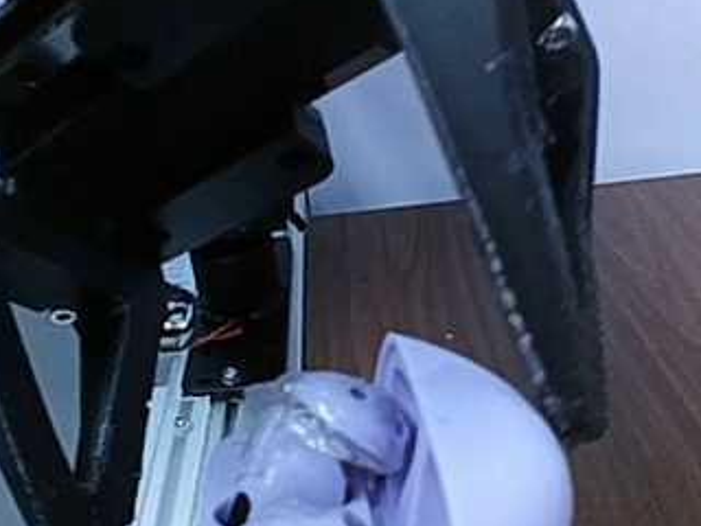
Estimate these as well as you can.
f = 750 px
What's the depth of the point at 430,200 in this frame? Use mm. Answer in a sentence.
It's about 730 millimeters away.

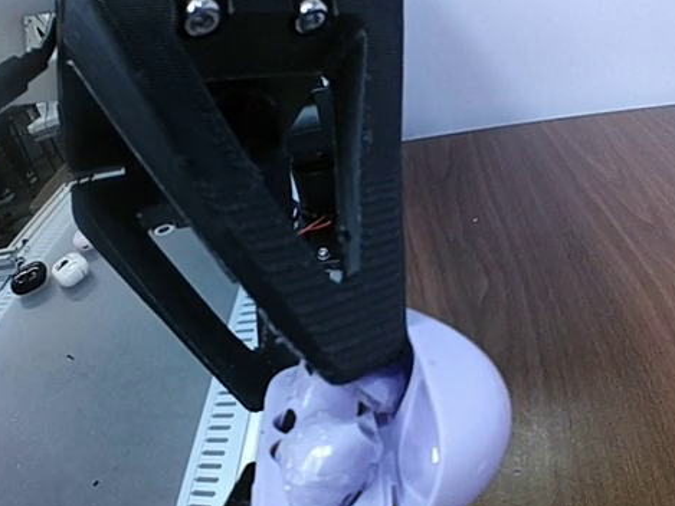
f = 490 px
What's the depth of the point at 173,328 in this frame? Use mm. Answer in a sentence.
It's about 113 millimeters away.

